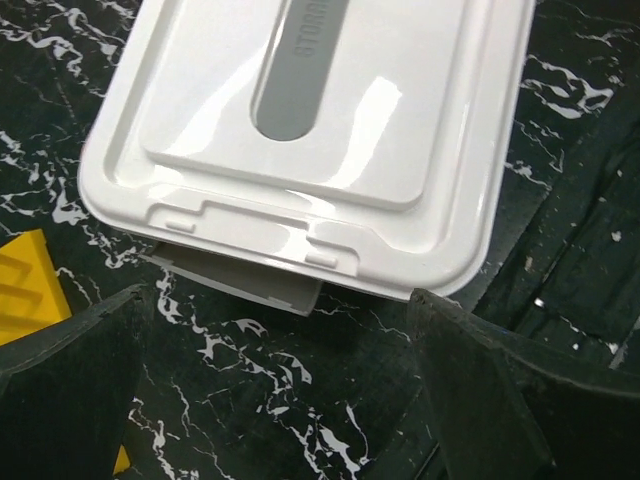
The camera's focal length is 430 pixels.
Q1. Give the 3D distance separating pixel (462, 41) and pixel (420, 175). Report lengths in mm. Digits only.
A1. 75

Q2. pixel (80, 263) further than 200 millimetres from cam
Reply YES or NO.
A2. YES

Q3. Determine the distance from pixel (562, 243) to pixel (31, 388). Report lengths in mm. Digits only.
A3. 364

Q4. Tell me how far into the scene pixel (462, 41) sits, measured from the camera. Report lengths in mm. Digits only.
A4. 221

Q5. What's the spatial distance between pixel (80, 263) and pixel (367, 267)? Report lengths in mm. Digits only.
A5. 306

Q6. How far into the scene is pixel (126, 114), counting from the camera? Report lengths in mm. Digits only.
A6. 231

